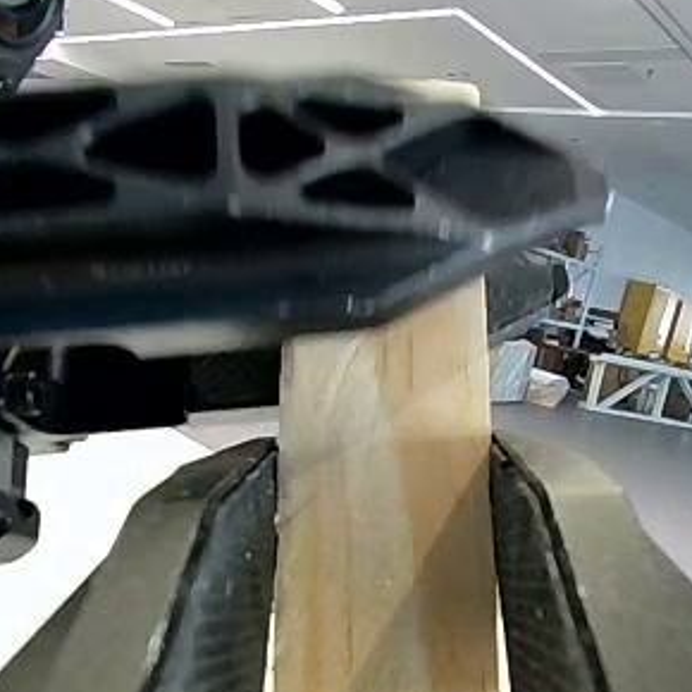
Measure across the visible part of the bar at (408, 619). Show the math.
Real span ≈ 2.8 cm
Endpoints: (280, 619), (492, 619)
Span in pixels = 492 − 280 = 212 px
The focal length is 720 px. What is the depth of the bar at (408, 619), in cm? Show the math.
Distance from the camera = focal length × real span / span in pixels = 720 × 2.8 / 212 = 9.5 cm
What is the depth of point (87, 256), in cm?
7.3
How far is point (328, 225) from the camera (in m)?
0.071
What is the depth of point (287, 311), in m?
0.073
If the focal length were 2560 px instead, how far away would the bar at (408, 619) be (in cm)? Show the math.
Distance from the camera = focal length × real span / span in pixels = 2560 × 2.8 / 212 = 33.8 cm
